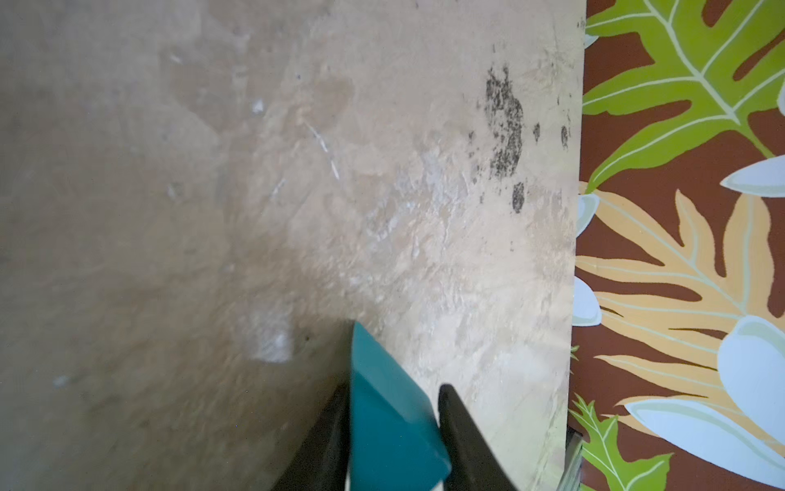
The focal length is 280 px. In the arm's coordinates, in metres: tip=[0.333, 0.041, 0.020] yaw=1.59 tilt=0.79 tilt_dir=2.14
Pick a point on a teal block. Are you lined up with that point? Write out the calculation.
Teal block: pixel (399, 452)
Going straight down, the gripper lands at: (388, 402)
Error right in the picture ≈ -0.011 m (measured parallel to the ground, though from here the point appears right of the landing spot)
Error up in the picture ≈ 0.000 m
Picture right, in the arm's axes = (cos(yaw), sin(yaw)) = (cos(1.59), sin(1.59)) = (-0.019, 1.000)
Picture up, in the arm's axes = (-sin(yaw), cos(yaw)) = (-1.000, -0.019)
Move = error right × picture right + error up × picture up = -0.011 × (-0.019, 1.000) + 0.000 × (-1.000, -0.019) = (0.000, -0.011) m
Target = tip + move = (0.333, 0.041) + (0.000, -0.011) = (0.333, 0.030) m
Length of the move = √(0.000² + (-0.011)²) = 0.011 m
Lined up (within 0.02 m)? 0.011 < 0.02, so yes
